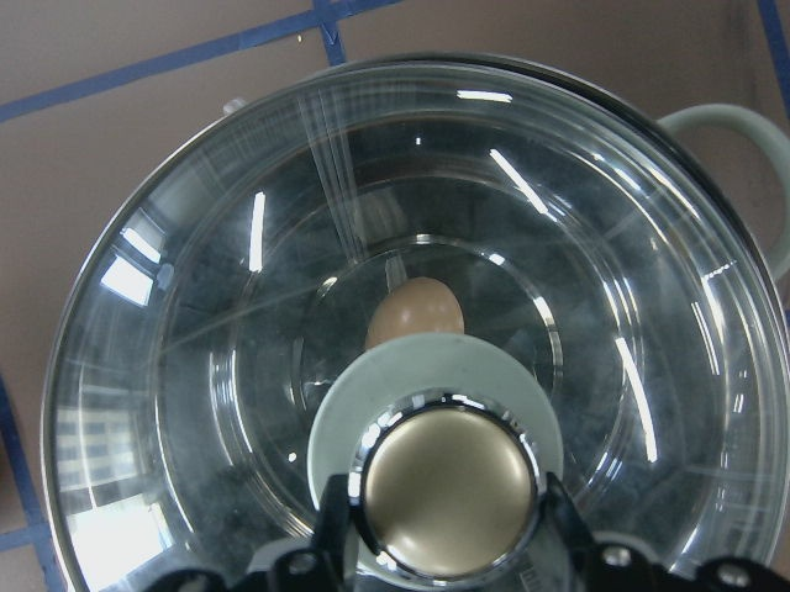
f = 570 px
Set the gripper width for the beige knob at (448,486): how wide is it? Round it.
about 4 centimeters

Between the egg and the beige knob at (448,486), what's closest to the camera?
the beige knob

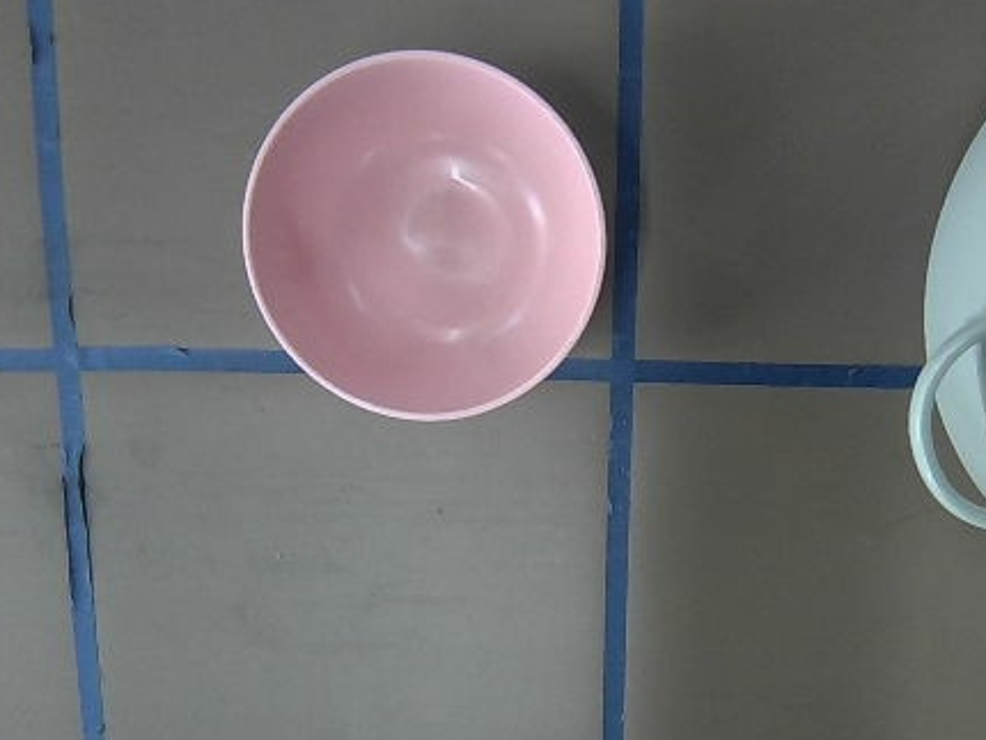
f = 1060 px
Set the gripper width for the pink bowl: how wide is it? Round it.
about 13 centimeters

